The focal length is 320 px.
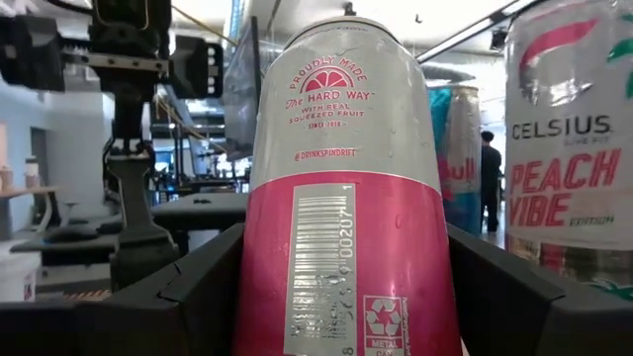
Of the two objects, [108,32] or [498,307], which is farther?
[108,32]

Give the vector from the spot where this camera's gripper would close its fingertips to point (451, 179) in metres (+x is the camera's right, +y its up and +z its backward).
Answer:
(0.078, 0.019, -0.095)

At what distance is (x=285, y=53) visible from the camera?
109mm

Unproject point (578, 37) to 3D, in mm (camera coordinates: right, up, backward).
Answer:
(109, 59, -130)

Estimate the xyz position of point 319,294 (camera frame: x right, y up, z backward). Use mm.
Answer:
(1, -26, -72)

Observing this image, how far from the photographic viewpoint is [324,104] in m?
0.092

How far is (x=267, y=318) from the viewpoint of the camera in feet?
0.244

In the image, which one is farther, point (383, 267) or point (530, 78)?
point (530, 78)

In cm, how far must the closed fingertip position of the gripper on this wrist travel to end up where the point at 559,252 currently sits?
10.1

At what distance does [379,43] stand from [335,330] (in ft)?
0.278

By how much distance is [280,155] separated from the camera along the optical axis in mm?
91

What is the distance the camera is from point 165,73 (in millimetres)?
322

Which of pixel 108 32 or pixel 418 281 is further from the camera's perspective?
pixel 108 32

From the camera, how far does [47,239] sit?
85.0 centimetres

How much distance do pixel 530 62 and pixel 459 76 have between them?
4.959 meters

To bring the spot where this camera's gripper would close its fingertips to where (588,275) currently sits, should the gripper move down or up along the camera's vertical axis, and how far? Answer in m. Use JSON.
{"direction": "down", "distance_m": 0.021}

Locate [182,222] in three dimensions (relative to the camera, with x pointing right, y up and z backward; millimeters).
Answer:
(-357, -118, -865)

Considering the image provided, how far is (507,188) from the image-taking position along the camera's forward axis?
15.7 cm

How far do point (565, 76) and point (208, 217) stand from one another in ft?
2.773

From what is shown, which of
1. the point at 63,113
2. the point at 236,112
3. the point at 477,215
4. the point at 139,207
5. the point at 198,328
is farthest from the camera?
the point at 63,113

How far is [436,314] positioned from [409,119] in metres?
0.054

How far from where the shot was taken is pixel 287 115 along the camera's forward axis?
96 millimetres

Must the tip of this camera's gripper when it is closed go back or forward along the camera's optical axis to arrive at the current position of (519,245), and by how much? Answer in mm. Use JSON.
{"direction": "forward", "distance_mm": 42}

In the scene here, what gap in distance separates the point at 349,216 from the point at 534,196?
112 millimetres

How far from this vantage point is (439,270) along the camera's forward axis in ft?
0.263

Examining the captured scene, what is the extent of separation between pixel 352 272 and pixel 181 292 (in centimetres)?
3.7

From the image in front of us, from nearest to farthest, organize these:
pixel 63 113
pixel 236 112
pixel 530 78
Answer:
pixel 530 78, pixel 236 112, pixel 63 113
